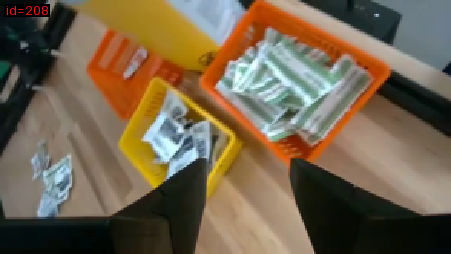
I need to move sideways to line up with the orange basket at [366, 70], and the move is 11 cm to the right.
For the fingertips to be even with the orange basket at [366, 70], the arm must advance 10 cm.
